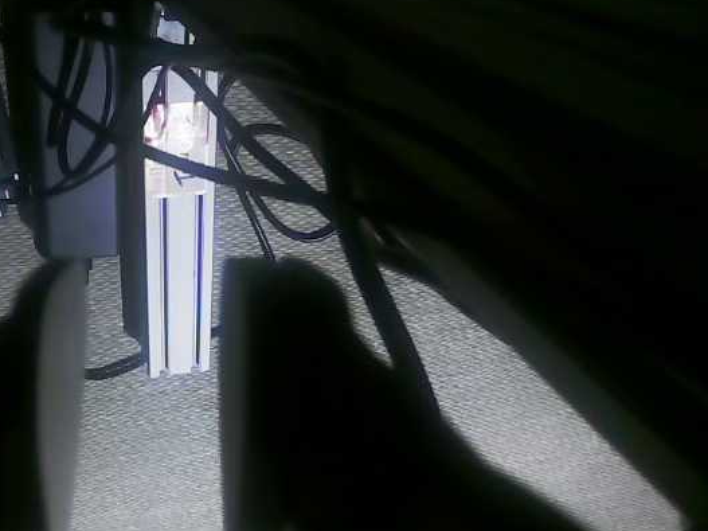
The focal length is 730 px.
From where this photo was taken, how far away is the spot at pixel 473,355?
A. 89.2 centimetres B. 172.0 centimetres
A
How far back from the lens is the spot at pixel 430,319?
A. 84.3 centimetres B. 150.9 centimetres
A
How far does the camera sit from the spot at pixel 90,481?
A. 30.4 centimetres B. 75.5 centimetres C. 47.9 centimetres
B
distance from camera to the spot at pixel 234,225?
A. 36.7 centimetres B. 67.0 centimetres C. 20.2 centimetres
B
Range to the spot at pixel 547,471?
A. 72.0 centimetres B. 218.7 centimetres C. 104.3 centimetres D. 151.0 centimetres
C
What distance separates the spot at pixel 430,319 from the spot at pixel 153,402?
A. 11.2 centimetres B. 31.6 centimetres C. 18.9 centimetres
B
